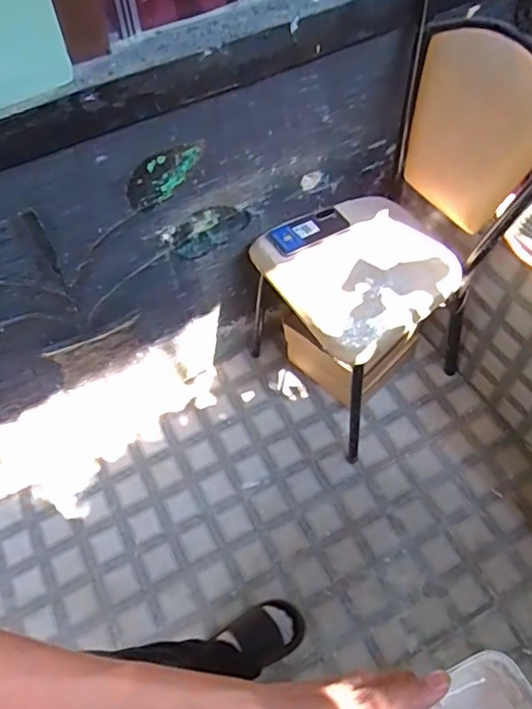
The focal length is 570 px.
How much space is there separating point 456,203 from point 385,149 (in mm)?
242

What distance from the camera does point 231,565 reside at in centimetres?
136.4

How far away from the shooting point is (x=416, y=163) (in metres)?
1.170

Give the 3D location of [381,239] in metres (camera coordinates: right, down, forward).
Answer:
(0.245, -0.243, 1.200)

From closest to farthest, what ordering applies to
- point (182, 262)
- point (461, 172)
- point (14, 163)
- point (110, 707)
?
1. point (110, 707)
2. point (14, 163)
3. point (461, 172)
4. point (182, 262)

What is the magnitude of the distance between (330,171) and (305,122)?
0.168 m

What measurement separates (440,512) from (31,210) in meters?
1.129

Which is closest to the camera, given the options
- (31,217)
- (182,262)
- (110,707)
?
(110,707)

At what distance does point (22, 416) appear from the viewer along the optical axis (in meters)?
1.403

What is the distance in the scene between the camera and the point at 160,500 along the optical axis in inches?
57.37

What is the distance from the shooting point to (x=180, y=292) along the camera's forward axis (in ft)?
4.426

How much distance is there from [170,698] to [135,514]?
46.19 inches

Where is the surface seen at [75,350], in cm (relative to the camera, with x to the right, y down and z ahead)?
(-43.9, -1.0, 130.6)

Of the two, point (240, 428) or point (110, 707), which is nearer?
point (110, 707)

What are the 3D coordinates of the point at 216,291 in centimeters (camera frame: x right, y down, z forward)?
(-12.4, -15.9, 142.0)

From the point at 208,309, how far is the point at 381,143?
0.573m

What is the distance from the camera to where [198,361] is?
62.78 inches

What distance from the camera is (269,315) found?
5.208ft

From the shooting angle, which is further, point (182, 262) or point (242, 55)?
point (182, 262)

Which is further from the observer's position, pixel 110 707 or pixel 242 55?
pixel 242 55

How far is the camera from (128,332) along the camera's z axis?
1.353 meters

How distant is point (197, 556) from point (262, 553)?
0.159 metres

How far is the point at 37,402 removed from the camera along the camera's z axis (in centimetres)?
138.8
